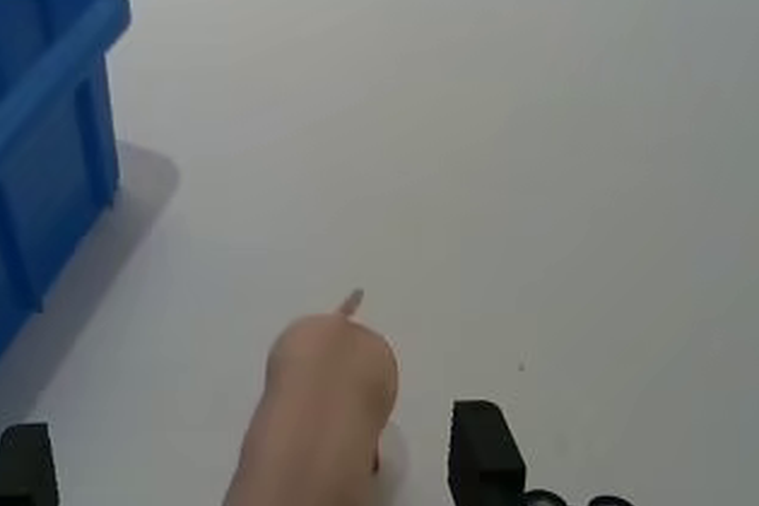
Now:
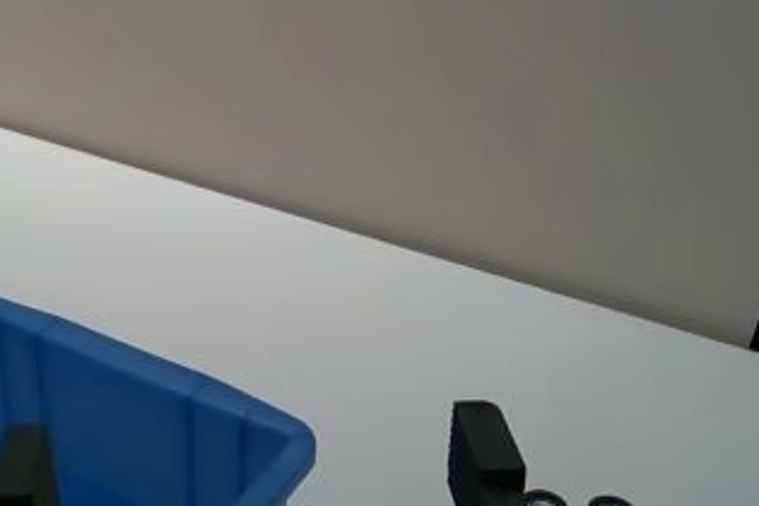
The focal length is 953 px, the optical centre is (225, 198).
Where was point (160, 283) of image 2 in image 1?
out of view
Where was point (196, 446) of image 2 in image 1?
out of view
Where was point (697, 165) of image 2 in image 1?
out of view
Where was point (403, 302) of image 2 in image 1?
out of view
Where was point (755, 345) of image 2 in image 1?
out of view
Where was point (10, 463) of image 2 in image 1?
on the gripper
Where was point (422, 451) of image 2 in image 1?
[269, 35]
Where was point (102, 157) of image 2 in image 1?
out of view
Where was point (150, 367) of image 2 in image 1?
out of view
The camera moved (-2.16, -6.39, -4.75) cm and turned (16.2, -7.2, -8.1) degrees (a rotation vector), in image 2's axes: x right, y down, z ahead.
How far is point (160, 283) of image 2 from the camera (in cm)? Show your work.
In image 1: out of view, so can't triangulate
Depth by eye ≈ 54.0 cm
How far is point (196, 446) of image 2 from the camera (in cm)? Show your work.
In image 1: out of view, so can't triangulate
Depth by eye ≈ 35.5 cm
